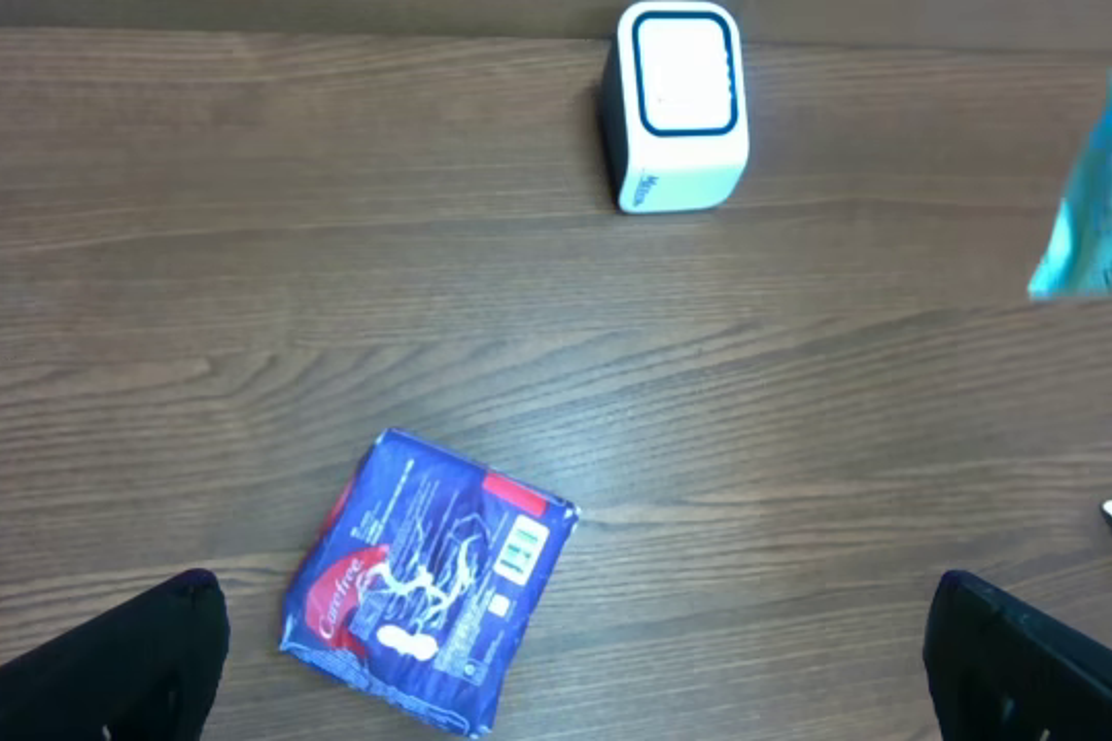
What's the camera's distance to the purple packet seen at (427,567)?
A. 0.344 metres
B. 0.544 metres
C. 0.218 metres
A
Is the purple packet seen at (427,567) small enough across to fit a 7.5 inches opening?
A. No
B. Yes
B
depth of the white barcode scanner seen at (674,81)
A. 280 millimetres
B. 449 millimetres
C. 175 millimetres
B
